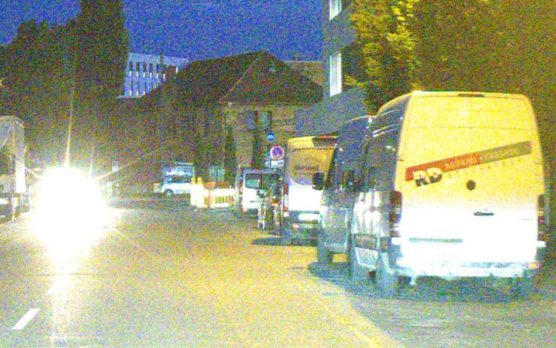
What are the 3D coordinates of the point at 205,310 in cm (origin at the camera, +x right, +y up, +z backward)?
(-81, -151, -2239)

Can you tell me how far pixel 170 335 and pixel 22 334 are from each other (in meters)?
1.39

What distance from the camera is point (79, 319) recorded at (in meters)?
20.6

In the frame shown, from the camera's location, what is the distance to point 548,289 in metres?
27.4

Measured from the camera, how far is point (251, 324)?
20276 mm

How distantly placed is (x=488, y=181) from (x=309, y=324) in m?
5.03

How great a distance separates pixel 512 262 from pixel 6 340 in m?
8.56

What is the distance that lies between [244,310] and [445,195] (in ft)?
11.8

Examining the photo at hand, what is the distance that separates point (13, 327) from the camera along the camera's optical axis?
1936cm

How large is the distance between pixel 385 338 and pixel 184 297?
5.77m

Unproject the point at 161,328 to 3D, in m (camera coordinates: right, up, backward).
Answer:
(-1.14, -1.51, -19.61)

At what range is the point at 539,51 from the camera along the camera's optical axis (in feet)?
126

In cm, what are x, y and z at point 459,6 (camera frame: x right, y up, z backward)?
(347, 319, -3883)

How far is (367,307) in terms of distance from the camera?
23.2 metres

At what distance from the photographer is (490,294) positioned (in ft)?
86.4

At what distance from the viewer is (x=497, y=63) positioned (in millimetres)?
39099

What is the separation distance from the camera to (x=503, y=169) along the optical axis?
2475 centimetres

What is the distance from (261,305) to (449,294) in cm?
358
